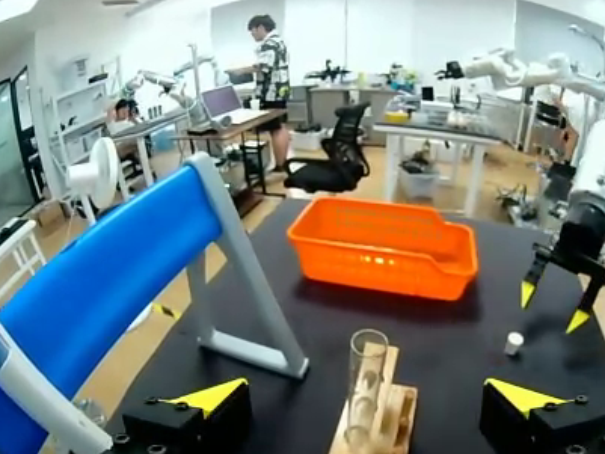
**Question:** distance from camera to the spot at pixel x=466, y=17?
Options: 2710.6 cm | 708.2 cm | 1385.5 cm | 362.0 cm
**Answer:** 362.0 cm

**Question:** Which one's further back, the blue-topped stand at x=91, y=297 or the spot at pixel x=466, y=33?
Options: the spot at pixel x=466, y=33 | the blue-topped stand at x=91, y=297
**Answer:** the spot at pixel x=466, y=33

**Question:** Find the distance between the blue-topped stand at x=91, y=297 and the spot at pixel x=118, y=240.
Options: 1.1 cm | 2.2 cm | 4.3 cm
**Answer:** 4.3 cm

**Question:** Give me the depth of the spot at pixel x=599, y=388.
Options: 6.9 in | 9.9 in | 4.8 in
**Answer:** 9.9 in

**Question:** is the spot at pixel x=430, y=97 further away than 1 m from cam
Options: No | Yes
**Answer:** Yes

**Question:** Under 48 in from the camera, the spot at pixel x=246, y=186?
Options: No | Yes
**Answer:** No

